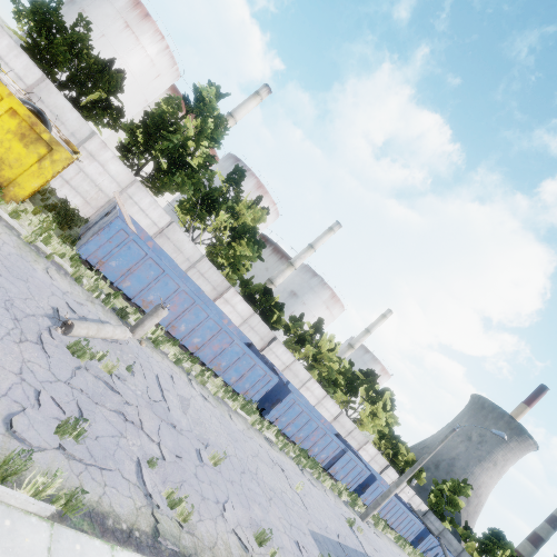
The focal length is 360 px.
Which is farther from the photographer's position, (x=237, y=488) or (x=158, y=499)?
(x=237, y=488)

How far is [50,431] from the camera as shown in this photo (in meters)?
5.61

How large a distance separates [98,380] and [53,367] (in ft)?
4.05

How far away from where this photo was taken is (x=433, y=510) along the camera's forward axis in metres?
48.1

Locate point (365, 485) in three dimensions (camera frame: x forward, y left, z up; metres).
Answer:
(26.87, -6.66, -16.01)

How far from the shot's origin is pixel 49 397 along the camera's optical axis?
613 cm

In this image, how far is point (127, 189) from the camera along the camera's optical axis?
19.7m

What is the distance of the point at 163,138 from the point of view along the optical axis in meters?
20.2

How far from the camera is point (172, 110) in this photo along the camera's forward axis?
69.4ft

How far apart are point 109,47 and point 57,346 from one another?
45.8m

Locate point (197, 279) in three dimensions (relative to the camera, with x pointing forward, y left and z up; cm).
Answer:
(2297, 528, -13)

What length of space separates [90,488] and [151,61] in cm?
5031

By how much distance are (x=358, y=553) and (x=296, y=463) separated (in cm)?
479

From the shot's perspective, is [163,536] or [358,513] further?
[358,513]

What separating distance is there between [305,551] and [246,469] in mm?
2982

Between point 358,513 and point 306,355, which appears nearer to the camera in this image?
point 358,513

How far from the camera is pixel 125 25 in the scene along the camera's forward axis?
4124cm

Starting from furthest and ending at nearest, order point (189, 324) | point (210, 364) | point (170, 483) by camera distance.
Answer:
point (210, 364)
point (189, 324)
point (170, 483)

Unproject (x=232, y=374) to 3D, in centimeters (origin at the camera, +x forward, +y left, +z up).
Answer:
(1811, 237, -497)

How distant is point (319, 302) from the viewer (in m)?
66.0

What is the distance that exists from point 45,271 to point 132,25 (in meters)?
43.5

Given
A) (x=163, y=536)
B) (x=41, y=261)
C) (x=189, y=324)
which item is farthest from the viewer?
(x=189, y=324)

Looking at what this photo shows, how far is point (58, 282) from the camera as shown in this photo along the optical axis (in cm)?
1037
